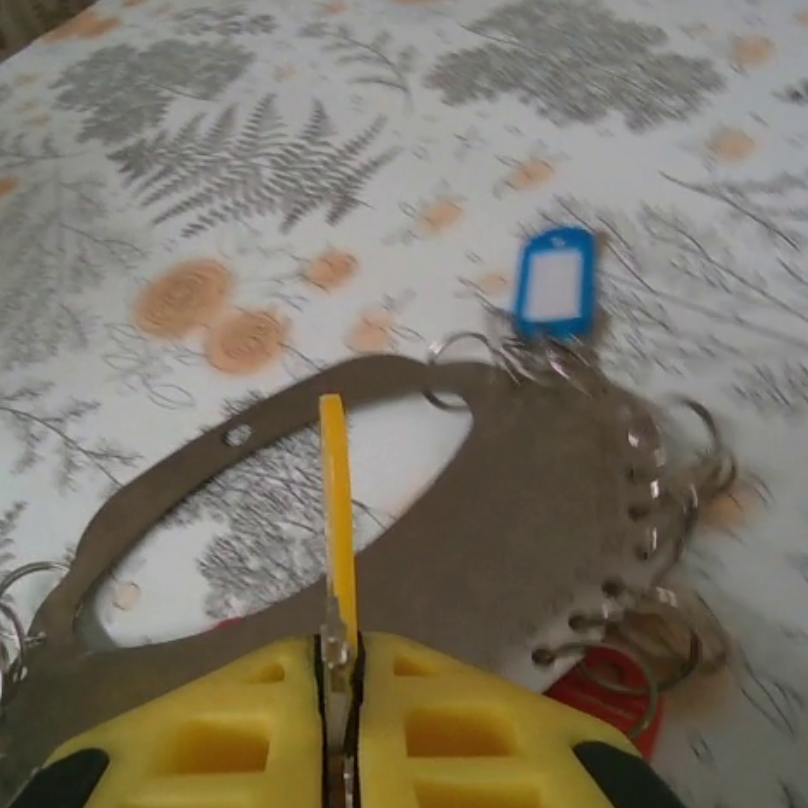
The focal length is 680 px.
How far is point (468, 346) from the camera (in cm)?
19.8
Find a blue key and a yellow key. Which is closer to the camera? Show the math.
Blue key: pixel (556, 285), depth ≈ 20.2 cm
Yellow key: pixel (335, 501), depth ≈ 8.1 cm
Depths: 8.1 < 20.2
Closer to the camera: yellow key
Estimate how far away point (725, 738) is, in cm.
12.3
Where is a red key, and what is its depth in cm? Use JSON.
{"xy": [598, 691], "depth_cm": 13.1}
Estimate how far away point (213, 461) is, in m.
0.198
